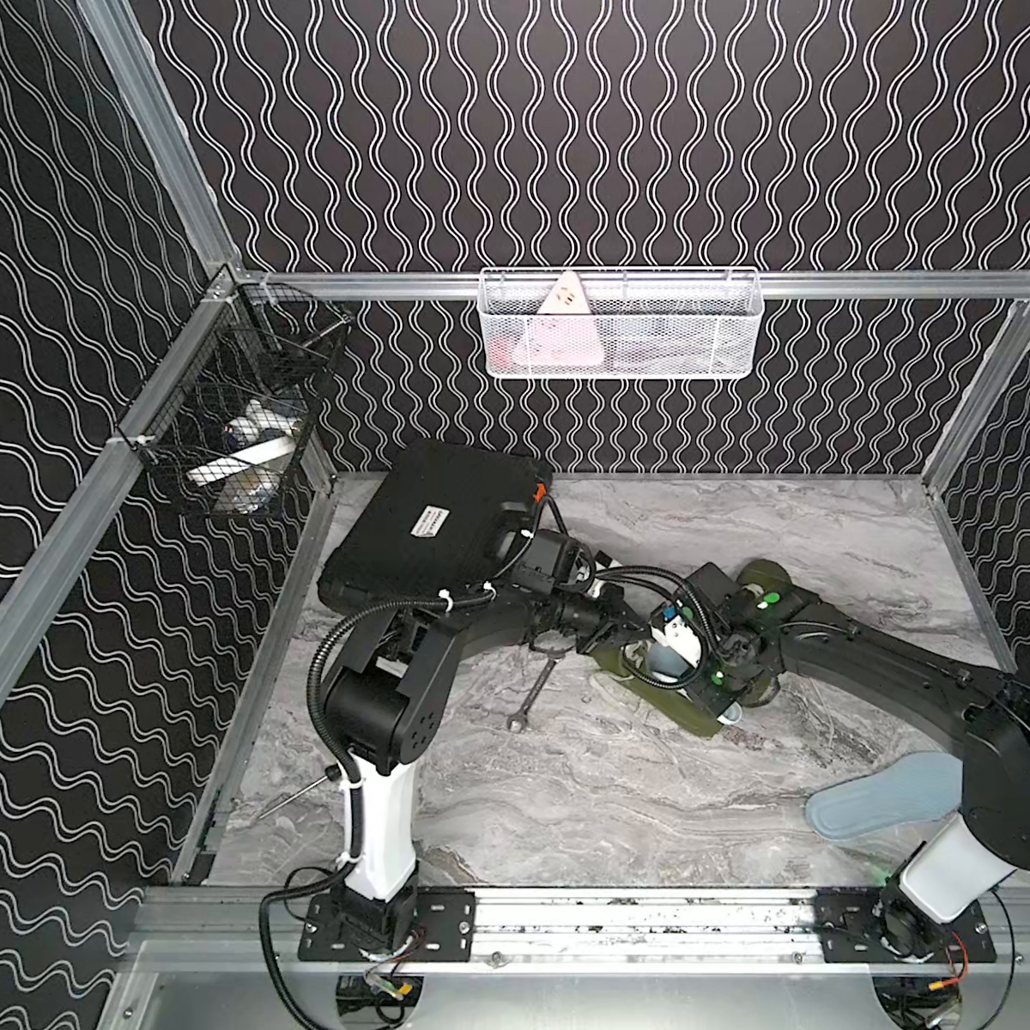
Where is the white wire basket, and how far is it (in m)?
(641, 324), 1.302 m
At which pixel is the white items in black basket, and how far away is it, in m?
(259, 437), 0.868 m
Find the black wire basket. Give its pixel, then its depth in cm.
(228, 411), 96.2 cm
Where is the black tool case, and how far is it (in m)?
(428, 534), 1.048 m
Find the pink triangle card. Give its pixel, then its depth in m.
(564, 330), 0.880 m
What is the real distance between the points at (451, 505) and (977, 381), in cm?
92.0
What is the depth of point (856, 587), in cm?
107.9
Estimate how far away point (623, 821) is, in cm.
84.2
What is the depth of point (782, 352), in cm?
107.0
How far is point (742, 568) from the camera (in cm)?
107.0
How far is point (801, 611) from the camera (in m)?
0.617
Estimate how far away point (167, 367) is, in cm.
79.8
